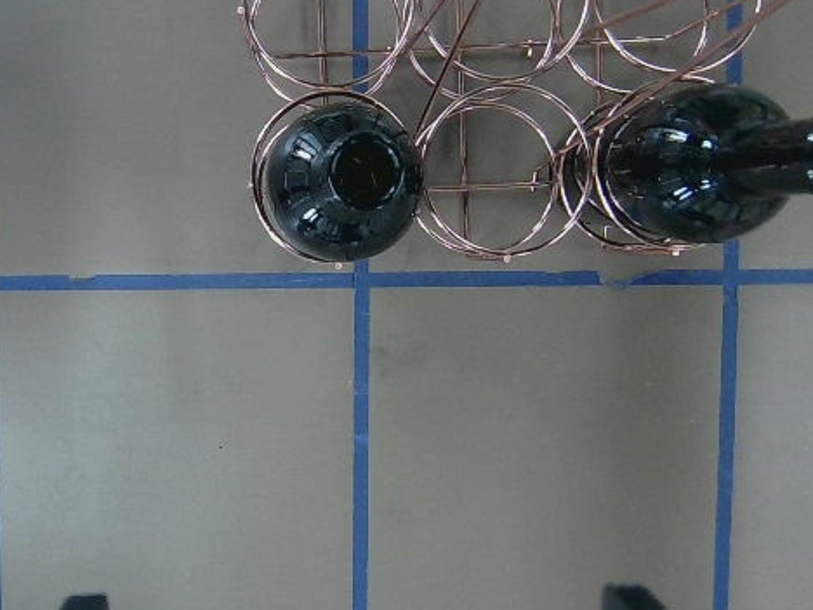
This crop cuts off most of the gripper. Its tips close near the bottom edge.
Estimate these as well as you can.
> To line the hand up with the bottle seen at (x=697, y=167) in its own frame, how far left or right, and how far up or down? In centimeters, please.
Shift 16.0 cm right and 10.2 cm up.
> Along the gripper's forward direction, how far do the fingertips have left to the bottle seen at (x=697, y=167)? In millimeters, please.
Around 190 mm to go.
